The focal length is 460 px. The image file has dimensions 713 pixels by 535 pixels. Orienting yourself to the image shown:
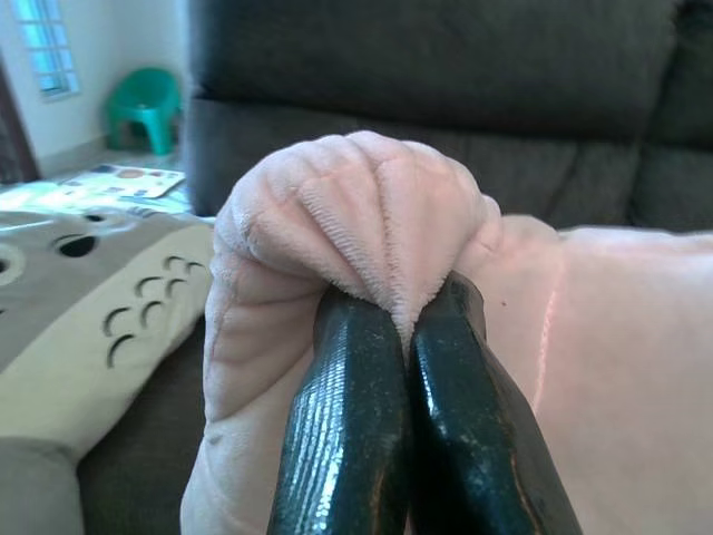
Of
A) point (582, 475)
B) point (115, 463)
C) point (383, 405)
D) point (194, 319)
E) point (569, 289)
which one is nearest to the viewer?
point (383, 405)

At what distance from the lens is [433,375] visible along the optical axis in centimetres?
6.1

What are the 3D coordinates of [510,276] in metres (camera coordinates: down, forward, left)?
(0.004, 0.116, -0.039)

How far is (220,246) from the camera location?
107mm

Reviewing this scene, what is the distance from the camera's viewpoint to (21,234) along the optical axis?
0.39m

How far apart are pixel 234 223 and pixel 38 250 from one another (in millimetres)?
374

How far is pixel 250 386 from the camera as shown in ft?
0.37

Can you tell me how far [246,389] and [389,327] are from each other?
6.1 centimetres

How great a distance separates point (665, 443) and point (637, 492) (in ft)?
0.04

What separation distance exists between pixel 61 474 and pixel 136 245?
224 millimetres

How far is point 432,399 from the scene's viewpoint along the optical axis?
59 mm

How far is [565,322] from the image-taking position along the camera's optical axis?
111 millimetres

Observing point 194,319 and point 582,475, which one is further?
point 194,319

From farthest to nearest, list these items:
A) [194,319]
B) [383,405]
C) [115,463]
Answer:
[194,319] > [115,463] > [383,405]

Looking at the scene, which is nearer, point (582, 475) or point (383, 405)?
point (383, 405)

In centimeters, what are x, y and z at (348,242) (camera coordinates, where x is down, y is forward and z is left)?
(-0.4, 7.9, 0.2)

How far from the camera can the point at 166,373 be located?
1.397 ft

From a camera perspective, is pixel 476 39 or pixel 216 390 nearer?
pixel 216 390

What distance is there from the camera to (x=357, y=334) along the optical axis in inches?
2.60

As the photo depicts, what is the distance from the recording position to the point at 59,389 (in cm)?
30.9

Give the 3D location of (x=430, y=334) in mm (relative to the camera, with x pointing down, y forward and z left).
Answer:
(11, 67, -10)

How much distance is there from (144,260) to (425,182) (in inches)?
16.07

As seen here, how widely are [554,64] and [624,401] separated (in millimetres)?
597
